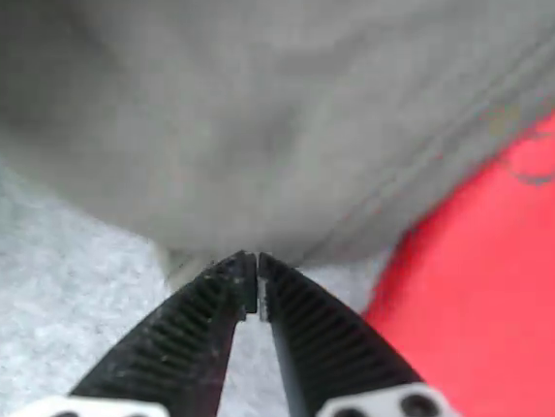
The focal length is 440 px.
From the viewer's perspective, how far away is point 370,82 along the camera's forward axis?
0.435 feet

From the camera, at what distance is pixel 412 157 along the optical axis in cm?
13.7

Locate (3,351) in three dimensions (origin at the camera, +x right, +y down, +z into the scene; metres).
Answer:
(-0.110, 0.057, 0.178)

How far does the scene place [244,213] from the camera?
0.15 metres

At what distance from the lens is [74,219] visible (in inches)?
6.08

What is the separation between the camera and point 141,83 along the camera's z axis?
0.446ft

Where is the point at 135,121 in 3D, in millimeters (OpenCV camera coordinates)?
(-45, -28, 141)

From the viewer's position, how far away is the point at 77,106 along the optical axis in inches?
5.47

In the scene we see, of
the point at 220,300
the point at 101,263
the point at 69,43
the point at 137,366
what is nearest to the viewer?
the point at 137,366

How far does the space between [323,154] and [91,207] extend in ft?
0.27

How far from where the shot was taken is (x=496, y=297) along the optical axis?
0.464 ft

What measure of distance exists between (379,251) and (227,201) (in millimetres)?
55

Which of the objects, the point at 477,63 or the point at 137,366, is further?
the point at 477,63

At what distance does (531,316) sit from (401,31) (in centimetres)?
10.1

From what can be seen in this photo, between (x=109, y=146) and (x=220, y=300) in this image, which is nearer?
(x=220, y=300)

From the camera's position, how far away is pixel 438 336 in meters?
0.14

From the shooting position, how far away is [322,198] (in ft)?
0.47

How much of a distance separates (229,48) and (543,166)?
9.7 centimetres

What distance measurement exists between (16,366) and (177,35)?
14.8 centimetres

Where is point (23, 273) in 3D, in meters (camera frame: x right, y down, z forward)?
(-0.093, 0.024, 0.164)

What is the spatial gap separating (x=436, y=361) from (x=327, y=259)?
49 millimetres

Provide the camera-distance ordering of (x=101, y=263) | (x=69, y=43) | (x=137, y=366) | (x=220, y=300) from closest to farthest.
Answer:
(x=137, y=366) → (x=220, y=300) → (x=69, y=43) → (x=101, y=263)

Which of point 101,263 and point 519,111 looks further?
point 101,263
